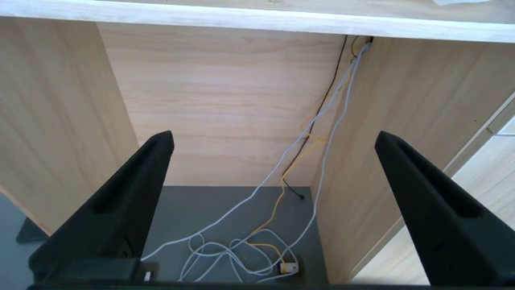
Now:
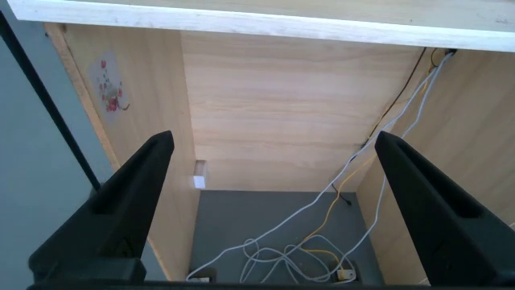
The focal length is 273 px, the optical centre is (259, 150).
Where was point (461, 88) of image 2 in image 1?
[375, 78]
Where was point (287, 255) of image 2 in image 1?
[231, 249]
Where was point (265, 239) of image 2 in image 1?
[208, 233]
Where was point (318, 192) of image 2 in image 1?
[272, 187]
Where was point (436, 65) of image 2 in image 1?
[356, 56]
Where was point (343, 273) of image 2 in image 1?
[285, 266]
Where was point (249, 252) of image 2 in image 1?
[193, 246]
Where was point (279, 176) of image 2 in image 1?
[229, 171]
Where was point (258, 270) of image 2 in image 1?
[201, 264]
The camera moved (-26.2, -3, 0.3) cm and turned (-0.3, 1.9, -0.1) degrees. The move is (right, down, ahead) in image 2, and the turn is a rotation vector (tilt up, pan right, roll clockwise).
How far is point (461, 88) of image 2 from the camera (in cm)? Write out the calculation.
In image 1: (375, 78)
Lens distortion: small
Corrected for the turn = (375, 78) rotated by (0.3, -1.9, 0.1) degrees = (365, 78)
Shift in x = 365 − 461 = -96 px
Pixels from centre = 365 − 259 = 106 px
Depth = (focal length × move right − pixels from centre × move ahead) / shift = (273 × (-26.2) − 106 × 0.3) / (-96) = (-7152.6 − 31.8) / (-96) = -7184.4 / (-96) = 74.8 cm
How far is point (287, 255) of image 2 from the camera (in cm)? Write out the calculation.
In image 1: (231, 249)
Lens distortion: small
Corrected for the turn = (231, 249) rotated by (0.3, -1.9, 0.1) degrees = (222, 248)
Shift in x = 222 − 287 = -65 px
Pixels from centre = 222 − 259 = -37 px
Depth = (focal length × move right − pixels from centre × move ahead) / shift = (273 × (-26.2) − (-37) × 0.3) / (-65) = (-7152.6 − (-11.1)) / (-65) = -7141.5 / (-65) = 109.9 cm
